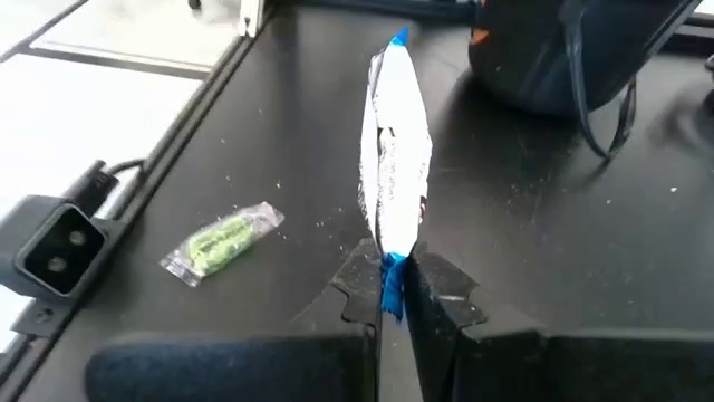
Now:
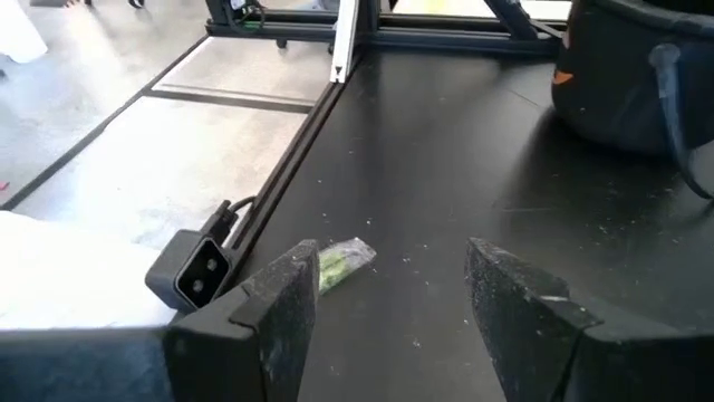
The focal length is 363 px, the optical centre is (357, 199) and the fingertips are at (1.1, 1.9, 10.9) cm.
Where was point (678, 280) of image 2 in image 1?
[578, 234]
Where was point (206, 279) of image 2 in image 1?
[72, 256]
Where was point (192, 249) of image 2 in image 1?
[44, 219]
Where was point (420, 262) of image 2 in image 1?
[334, 226]
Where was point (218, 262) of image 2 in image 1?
[87, 236]
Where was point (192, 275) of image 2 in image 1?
[47, 251]
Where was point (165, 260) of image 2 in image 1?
[2, 234]
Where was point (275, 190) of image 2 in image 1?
[169, 152]
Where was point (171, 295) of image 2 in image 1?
[13, 278]
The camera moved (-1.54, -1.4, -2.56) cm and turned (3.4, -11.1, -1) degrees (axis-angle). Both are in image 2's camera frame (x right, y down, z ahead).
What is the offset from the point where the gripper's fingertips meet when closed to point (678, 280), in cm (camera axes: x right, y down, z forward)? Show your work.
Same point in image 1: (578, 234)
Lens distortion: small, but the parallax is too slight for a reliable depth
Depth by eye ≈ 25.6 cm
Right of the camera ≈ 22.9 cm
Down from the camera ≈ 5.8 cm
From the fingertips = (right, down, depth) − fingertips = (22.9, 5.8, 25.6) − (1.1, 1.9, 10.9) = (21.8, 3.9, 14.7) cm
Would closing now pinch that exact spot? no
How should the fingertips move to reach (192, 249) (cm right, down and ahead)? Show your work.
Same point in image 1: (44, 219)
Lens distortion: small
Corrected for the turn = (44, 219) rotated by (-3.4, 11.1, 1) degrees = (149, 233)
Parallax in x = 149 − 192 = -43 px
Pixels from centre = 149 − 357 = -208 px
Depth = (focal length × move right − pixels from centre × move ahead) ÷ parallax = (363 × (-1.54) − (-208) × (-2.56)) ÷ (-43) = (-559.02 − 532.48) ÷ (-43) = -1091.5 ÷ (-43) = 25.4 cm
Right of the camera = (x − centre x) × depth ÷ focal length = (192 − 357) × 25.4 ÷ 363 = -11.5 cm
Down from the camera = (y − centre y) × depth ÷ focal length = (249 − 199) × 25.4 ÷ 363 = 3.5 cm
From the fingertips = (right, down, depth) − fingertips = (-11.5, 3.5, 25.4) − (1.1, 1.9, 10.9) = (-12.6, 1.6, 14.5) cm
Would closing now pinch that exact spot? no
